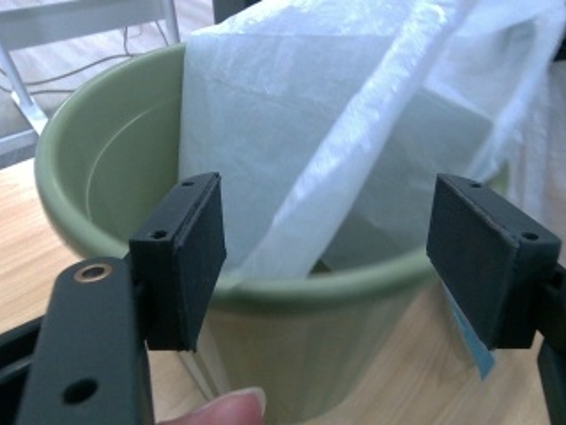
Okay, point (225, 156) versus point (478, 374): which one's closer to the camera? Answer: Point (225, 156) is closest.
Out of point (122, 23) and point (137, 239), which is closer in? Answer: Point (137, 239) is nearer the lens.
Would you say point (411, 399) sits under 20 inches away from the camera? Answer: Yes.
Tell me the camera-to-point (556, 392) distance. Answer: Approximately 2.6 inches.
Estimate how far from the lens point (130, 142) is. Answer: Approximately 9.2 inches.
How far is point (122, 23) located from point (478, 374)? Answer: About 80.9 inches.
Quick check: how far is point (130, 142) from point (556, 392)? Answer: roughly 9.1 inches
